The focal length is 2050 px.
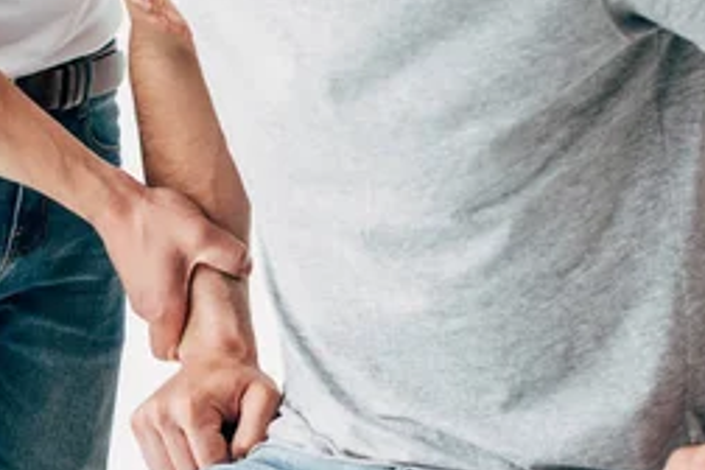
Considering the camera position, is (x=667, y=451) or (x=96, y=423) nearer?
(x=667, y=451)

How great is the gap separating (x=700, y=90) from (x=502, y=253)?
0.57ft

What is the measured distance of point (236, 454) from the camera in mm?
1624

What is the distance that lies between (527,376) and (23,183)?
0.50 meters

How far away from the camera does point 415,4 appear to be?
138cm

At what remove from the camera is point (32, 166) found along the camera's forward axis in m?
1.67

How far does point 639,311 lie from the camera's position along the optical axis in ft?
4.60

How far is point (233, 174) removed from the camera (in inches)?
68.2

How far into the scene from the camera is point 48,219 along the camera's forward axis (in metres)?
1.80

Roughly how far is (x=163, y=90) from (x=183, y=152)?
0.19ft

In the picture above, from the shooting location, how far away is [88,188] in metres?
1.68

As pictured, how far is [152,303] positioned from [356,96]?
1.05ft

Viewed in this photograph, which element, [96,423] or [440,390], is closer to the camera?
[440,390]

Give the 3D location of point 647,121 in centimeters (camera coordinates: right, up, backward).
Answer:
(20, 8, -141)

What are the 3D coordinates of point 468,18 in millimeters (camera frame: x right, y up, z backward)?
(77, 144, -1371)

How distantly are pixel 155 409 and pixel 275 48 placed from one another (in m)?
0.34

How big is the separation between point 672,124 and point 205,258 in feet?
1.44

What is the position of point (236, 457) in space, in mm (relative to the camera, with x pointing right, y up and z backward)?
(-92, -177, -1625)

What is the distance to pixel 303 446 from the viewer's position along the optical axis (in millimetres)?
1525

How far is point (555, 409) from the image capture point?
141cm
